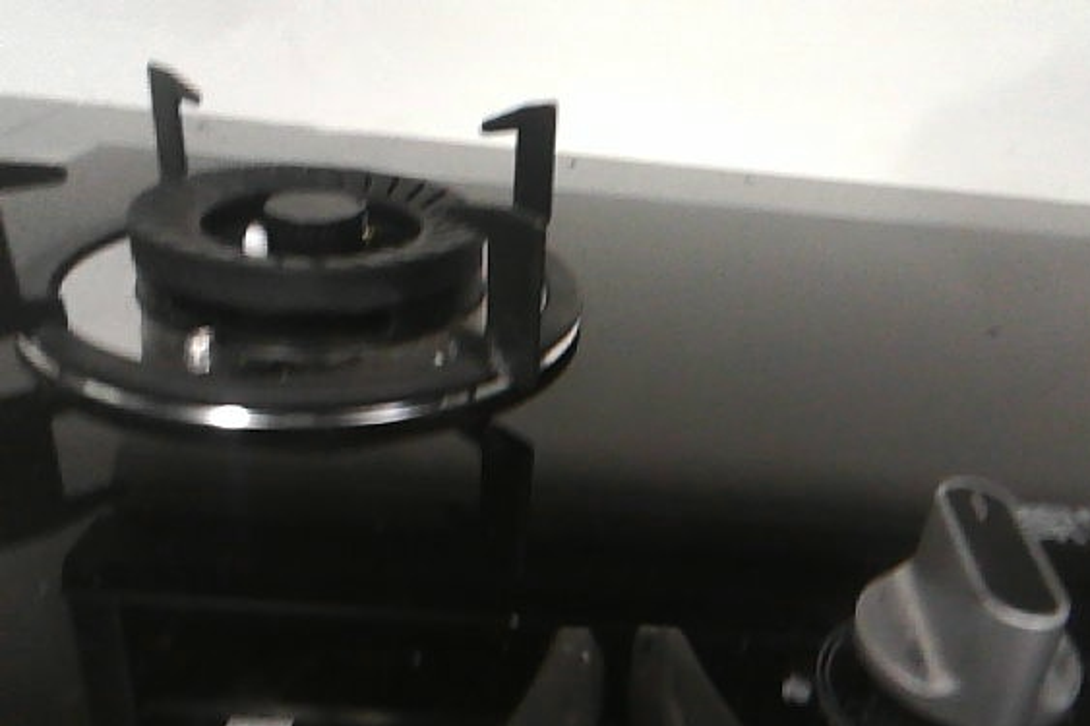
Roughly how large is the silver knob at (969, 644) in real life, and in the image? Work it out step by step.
Physical size: about 3.9 cm
Edges: (918, 716), (1041, 546)
Apparent size = sqrt((1041 - 918)^2 + (716 - 546)^2) = 210 px
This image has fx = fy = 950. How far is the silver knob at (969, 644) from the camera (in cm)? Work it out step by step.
Depth = focal length * physical size / apparent size = 950 * 3.9 / 210 = 17.6 cm
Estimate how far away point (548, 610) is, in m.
0.21
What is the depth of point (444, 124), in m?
0.57
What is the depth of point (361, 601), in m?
0.21
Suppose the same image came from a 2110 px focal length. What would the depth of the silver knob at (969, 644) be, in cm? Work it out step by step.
Depth = focal length * physical size / apparent size = 2110 * 3.9 / 210 = 39.2 cm
